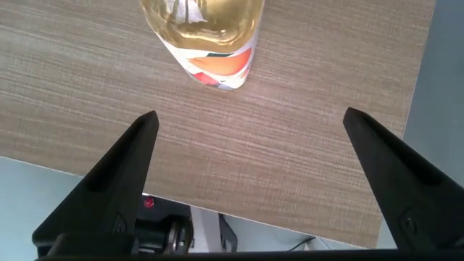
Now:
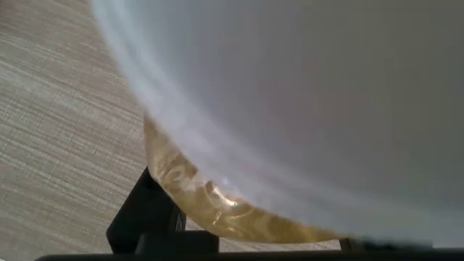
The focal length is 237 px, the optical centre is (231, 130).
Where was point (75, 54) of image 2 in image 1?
[55, 9]
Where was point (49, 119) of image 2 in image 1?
[50, 65]
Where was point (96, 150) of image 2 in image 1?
[92, 83]
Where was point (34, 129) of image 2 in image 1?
[41, 75]
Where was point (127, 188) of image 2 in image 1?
[120, 107]
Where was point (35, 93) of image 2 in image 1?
[33, 47]
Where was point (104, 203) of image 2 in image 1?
[107, 119]
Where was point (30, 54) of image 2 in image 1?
[19, 15]
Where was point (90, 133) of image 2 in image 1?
[84, 71]
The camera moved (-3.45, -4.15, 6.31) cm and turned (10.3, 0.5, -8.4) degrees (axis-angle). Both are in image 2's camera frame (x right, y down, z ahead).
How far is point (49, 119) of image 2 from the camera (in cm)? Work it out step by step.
Match in image 1: (50, 65)
Lens distortion: small
With the camera's turn undone = (50, 65) rotated by (-10.3, -0.5, 8.4) degrees = (62, 84)
Shift in y = 84 - 119 = -35 px
Pixels from centre = 84 - 130 = -46 px
Depth = (focal length × move down - pixels from centre × move ahead) / shift = (237 × (-4.15) - (-46) × 6.31) / (-35) = (-983.55 - (-290.26)) / (-35) = -693.29 / (-35) = 19.8 cm
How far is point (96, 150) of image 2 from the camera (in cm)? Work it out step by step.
Match in image 1: (92, 83)
Lens distortion: small
With the camera's turn undone = (92, 83) rotated by (-10.3, -0.5, 8.4) degrees = (98, 107)
Shift in y = 107 - 150 = -43 px
Pixels from centre = 107 - 130 = -23 px
Depth = (focal length × move down - pixels from centre × move ahead) / shift = (237 × (-4.15) - (-23) × 6.31) / (-43) = (-983.55 - (-145.13)) / (-43) = -838.42 / (-43) = 19.5 cm
